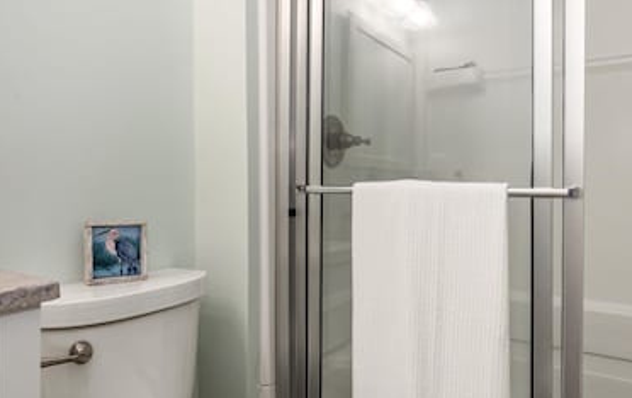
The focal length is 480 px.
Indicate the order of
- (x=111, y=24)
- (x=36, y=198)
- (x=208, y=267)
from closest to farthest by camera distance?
(x=36, y=198) → (x=111, y=24) → (x=208, y=267)

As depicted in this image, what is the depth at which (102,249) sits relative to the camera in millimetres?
993

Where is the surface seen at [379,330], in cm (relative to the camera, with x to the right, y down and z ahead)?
(13, 29, 109)

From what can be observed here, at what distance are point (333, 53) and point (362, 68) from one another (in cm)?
9

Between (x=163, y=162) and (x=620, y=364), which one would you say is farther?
(x=620, y=364)

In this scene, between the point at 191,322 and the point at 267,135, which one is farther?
the point at 267,135

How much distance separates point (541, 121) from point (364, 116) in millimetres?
398

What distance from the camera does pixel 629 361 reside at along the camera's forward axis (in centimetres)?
165

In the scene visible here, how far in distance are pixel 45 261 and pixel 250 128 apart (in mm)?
597

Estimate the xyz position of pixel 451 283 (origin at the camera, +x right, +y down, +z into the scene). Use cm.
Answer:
(26, 17, 101)

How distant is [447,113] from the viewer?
113 centimetres

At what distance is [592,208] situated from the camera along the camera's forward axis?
173 cm

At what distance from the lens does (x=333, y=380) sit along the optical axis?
128 centimetres

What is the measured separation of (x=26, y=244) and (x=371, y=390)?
32.0 inches

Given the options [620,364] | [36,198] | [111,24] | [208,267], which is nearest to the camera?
[36,198]

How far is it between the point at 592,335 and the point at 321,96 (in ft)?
3.94

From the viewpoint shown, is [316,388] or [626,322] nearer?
[316,388]

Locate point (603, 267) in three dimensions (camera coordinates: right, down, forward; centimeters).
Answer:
(92, 22, 172)

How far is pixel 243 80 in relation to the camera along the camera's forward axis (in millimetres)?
1238

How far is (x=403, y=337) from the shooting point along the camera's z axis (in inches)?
41.6

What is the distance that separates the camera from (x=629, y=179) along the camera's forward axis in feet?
5.56

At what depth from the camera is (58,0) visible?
957 mm

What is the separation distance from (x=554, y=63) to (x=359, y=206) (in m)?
0.46
